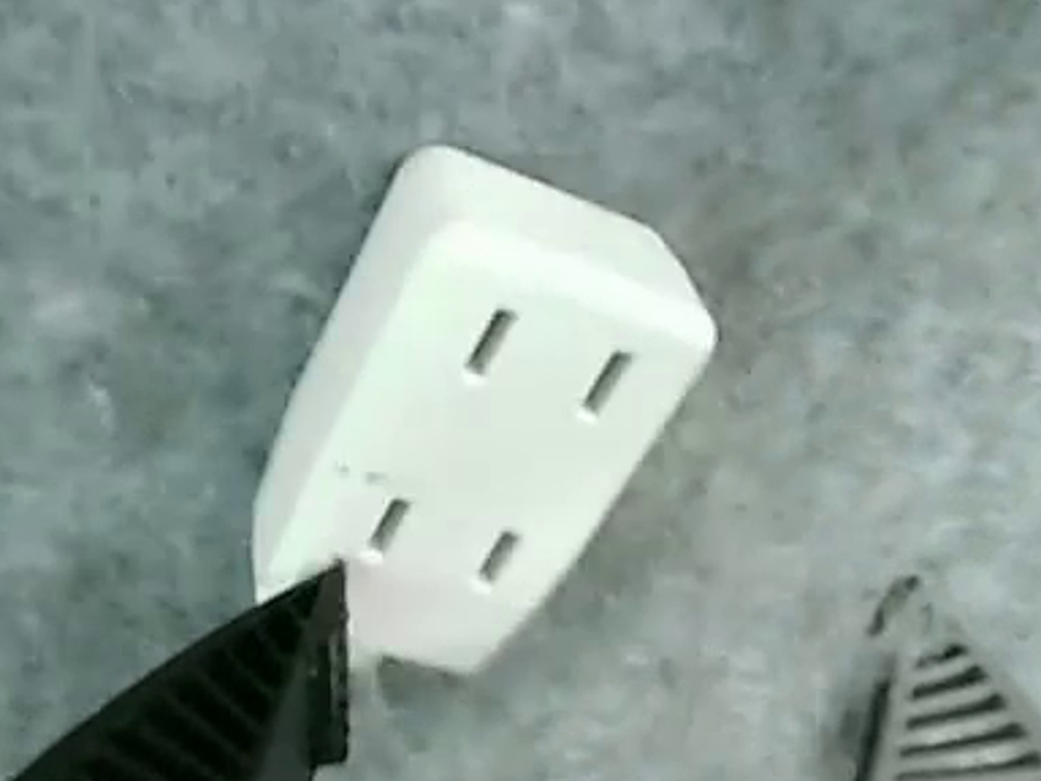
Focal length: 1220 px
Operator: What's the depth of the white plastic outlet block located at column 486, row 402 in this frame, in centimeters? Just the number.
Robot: 11
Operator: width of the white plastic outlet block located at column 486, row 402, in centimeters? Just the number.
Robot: 3
